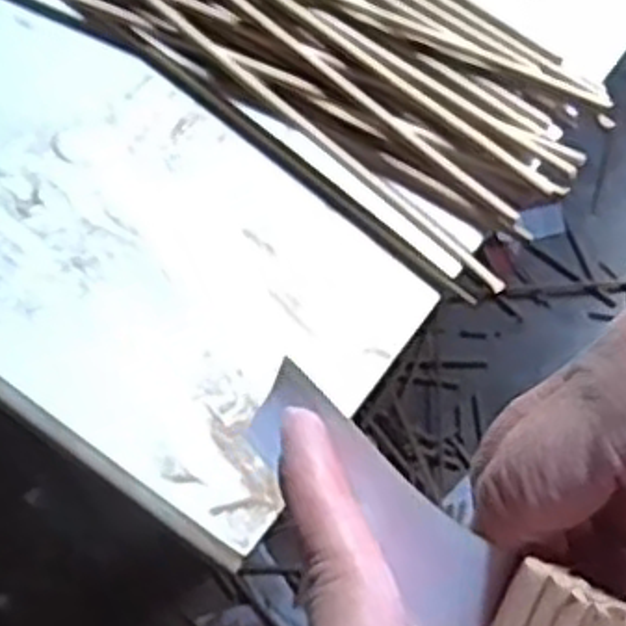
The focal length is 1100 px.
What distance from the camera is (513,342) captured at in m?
0.858

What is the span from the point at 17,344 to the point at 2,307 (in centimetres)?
1.6

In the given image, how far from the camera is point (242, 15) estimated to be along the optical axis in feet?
1.398

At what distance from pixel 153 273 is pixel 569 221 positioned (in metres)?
0.548

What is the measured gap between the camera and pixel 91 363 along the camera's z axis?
0.397 metres

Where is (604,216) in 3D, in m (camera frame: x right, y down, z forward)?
(0.235, -0.078, 0.889)

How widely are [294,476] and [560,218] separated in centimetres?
68.9

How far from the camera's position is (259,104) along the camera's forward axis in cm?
42.2

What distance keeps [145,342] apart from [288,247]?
0.208 feet

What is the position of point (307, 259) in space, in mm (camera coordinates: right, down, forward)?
(-2, -20, 410)

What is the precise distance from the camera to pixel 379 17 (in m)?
0.428

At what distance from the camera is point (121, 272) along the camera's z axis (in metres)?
0.409

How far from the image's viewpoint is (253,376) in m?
0.395

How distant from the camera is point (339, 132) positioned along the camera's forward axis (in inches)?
16.45

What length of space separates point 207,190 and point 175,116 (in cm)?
3.5

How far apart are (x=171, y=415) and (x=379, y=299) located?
8.6 centimetres

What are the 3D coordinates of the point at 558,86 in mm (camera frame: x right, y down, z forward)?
(92, -85, 416)

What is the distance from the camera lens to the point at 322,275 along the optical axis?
408 mm
